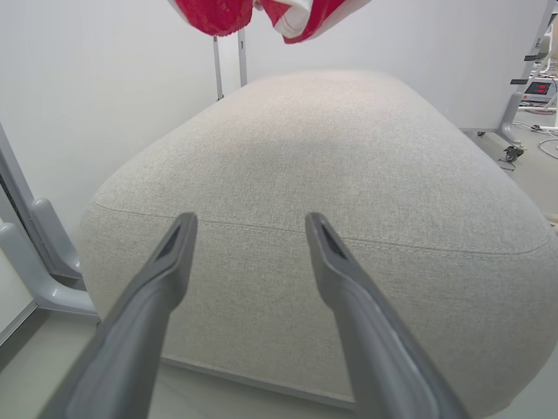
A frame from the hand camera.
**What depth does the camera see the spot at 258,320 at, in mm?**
Roughly 301 mm.

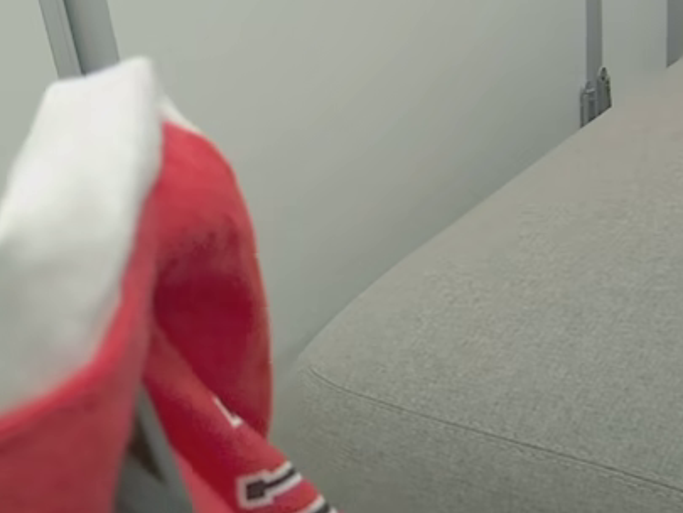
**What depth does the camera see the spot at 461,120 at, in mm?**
Roughly 1304 mm.

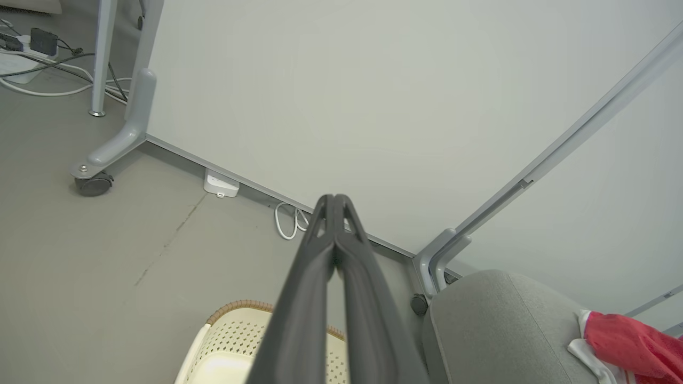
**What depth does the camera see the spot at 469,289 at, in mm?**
Roughly 629 mm.

